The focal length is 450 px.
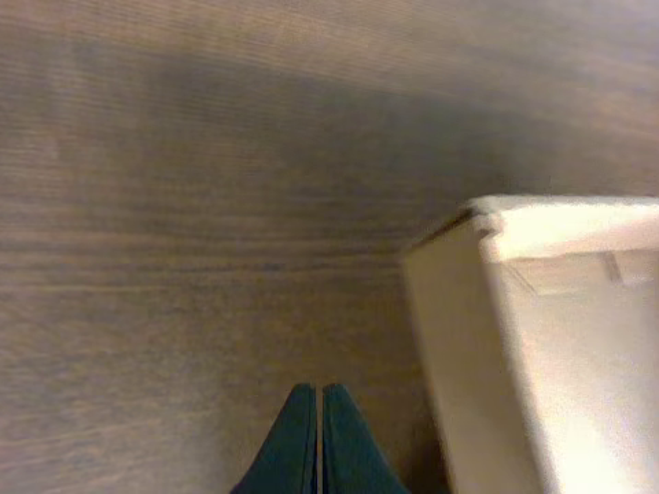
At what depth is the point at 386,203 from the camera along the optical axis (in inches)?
9.31

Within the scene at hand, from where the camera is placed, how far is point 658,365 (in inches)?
7.43

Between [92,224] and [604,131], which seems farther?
[604,131]

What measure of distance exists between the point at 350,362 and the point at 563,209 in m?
0.12

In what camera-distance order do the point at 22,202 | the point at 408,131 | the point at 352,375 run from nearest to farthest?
the point at 22,202 < the point at 352,375 < the point at 408,131

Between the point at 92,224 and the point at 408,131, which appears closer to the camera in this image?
the point at 92,224

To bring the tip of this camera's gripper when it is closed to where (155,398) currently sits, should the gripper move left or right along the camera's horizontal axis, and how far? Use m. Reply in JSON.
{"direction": "left", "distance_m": 0.067}

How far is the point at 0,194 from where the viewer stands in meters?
0.16

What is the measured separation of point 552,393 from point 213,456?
5.33 inches

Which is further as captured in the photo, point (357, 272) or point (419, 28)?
point (419, 28)

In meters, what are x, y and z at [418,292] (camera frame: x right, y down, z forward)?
(0.028, 0.015, 0.144)

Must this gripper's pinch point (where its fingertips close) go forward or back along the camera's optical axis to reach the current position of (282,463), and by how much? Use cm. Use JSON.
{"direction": "back", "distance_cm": 3.3}

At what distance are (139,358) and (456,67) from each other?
24.0 centimetres

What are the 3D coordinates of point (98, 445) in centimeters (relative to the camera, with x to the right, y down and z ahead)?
(-8.8, 7.5, 16.6)

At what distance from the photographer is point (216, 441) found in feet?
0.61

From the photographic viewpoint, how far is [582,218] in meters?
0.15

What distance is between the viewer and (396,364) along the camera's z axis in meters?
0.23

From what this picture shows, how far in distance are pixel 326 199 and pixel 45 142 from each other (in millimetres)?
120

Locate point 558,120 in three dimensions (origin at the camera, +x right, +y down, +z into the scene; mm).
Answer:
(161, -90, 315)

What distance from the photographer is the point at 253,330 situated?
19.6cm

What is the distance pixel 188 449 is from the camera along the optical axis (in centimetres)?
18.0

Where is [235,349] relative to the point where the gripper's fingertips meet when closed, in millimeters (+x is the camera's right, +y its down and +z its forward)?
(-39, 10, 96)

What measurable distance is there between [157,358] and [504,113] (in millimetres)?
252

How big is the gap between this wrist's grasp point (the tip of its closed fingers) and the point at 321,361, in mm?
115

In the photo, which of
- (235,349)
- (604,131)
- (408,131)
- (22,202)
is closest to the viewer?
(22,202)

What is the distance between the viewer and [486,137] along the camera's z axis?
27.9cm

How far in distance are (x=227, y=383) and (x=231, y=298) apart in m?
0.04
